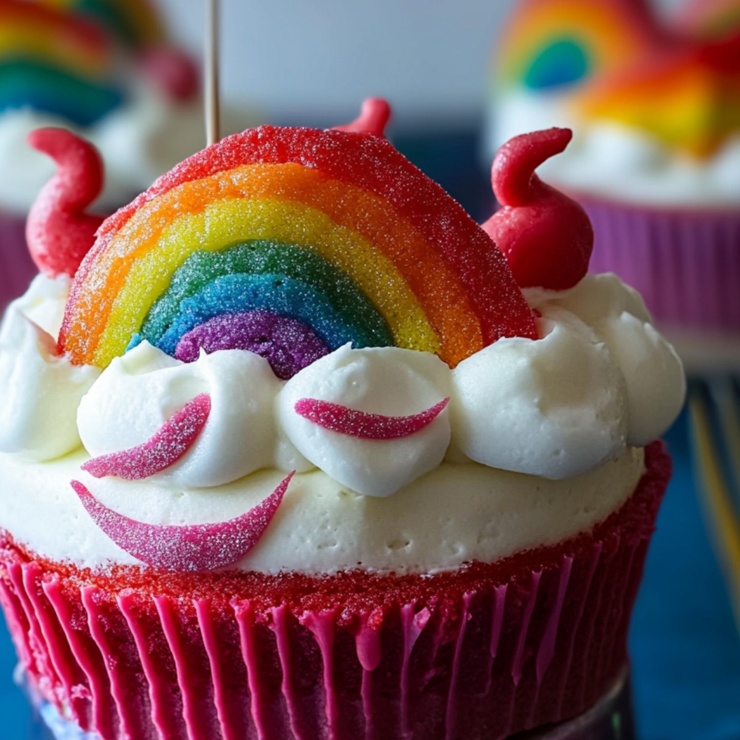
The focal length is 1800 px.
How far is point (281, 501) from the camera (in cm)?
18.8
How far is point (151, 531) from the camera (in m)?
0.187
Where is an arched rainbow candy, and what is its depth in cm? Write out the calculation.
Pixel: (293, 259)
Endpoints: (82, 263), (500, 256)
Apparent size = √((500 − 82)² + (263 − 256)²) = 418 px
Actual size ≈ 4.5 cm
Depth = focal length × actual size ÷ apparent size = 1800 × 4.5 ÷ 418 = 19.4 cm
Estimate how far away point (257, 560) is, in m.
0.189
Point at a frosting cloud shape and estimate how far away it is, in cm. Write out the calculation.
Pixel: (170, 391)
Endpoints: (81, 401), (272, 420)
Apparent size = √((272 − 81)² + (420 − 401)²) = 192 px
Actual size ≈ 2.0 cm
Depth = focal length × actual size ÷ apparent size = 1800 × 2.0 ÷ 192 = 18.8 cm
